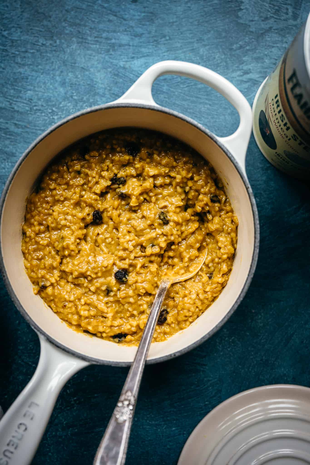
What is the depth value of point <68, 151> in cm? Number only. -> 42.4
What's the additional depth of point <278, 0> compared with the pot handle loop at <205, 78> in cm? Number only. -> 8.7
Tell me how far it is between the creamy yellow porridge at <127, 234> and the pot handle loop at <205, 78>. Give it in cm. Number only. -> 13.3
